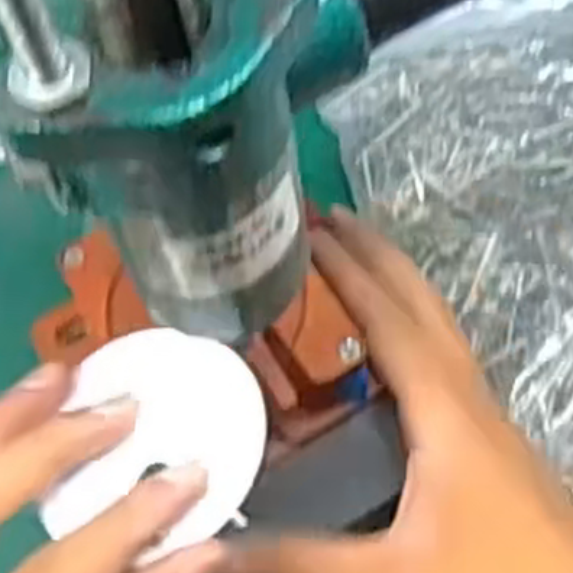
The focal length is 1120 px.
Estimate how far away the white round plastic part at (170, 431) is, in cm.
29.9
